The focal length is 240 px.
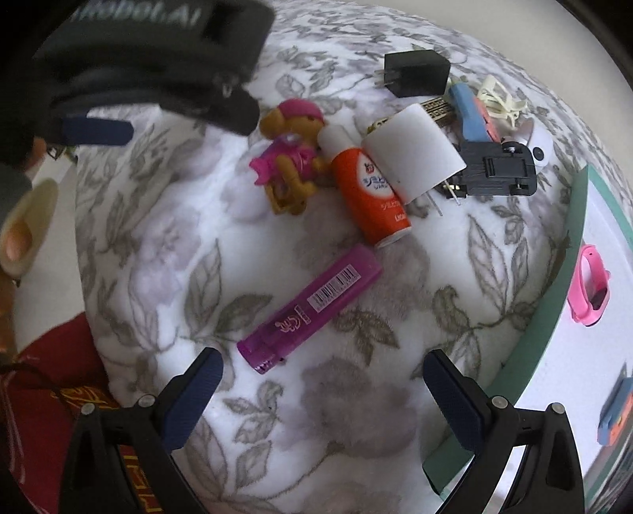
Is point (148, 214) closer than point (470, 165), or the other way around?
point (470, 165)

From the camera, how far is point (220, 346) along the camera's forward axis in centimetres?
11.9

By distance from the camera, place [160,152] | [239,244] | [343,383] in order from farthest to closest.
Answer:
[160,152]
[239,244]
[343,383]

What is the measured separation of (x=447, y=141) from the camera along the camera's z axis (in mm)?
94

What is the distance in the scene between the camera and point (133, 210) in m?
0.151

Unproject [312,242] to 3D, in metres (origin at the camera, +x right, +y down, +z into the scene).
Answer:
(-0.005, -0.019, 0.129)

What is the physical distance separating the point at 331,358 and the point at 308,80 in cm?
22.9

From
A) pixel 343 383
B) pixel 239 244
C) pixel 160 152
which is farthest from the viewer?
pixel 160 152

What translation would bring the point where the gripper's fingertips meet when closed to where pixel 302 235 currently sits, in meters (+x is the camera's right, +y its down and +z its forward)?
(-0.011, -0.060, 0.001)

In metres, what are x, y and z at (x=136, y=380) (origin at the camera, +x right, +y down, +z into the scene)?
(-0.123, 0.068, 0.117)

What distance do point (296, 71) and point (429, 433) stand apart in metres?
0.308

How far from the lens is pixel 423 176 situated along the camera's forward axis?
0.104 m

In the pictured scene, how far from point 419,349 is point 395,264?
4.6 centimetres

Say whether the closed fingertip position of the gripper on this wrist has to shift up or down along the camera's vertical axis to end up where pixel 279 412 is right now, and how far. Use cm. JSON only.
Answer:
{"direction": "down", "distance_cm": 3.2}

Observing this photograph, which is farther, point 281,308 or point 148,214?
point 148,214

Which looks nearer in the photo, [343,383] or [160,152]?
[343,383]

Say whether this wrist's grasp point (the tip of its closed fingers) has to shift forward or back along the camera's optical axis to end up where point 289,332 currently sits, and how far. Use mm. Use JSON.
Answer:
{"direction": "back", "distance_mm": 21}

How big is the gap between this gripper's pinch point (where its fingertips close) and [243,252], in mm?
68

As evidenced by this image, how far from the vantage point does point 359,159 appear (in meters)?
0.111

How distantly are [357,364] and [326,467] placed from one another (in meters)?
0.060

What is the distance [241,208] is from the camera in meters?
0.139

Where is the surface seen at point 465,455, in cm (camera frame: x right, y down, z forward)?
(6.2, 7.7, 7.0)

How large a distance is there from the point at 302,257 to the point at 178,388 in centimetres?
8.7

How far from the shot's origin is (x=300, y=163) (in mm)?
114

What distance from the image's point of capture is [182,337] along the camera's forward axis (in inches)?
4.81

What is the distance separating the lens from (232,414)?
0.110 meters

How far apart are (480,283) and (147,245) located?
0.215m
